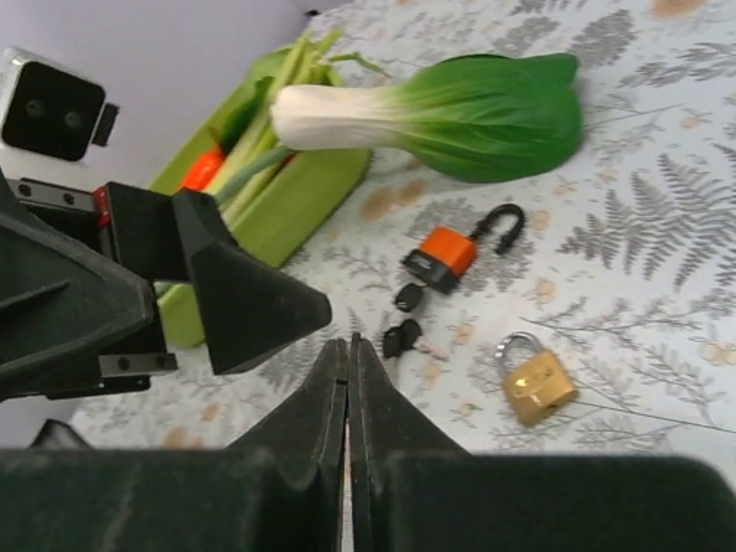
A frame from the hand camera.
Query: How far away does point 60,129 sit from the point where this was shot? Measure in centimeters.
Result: Close to 26.9 centimeters.
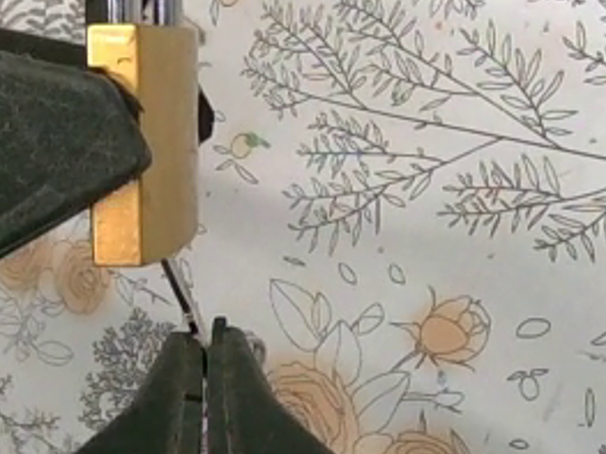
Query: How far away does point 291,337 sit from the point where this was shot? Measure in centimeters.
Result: Close to 26.1 centimeters.
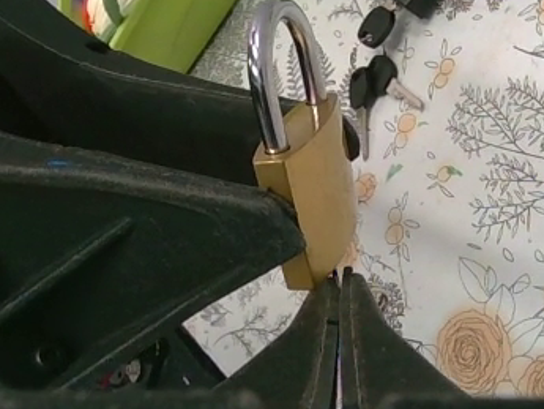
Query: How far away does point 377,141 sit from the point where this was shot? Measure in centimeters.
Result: Close to 34.7 centimeters.
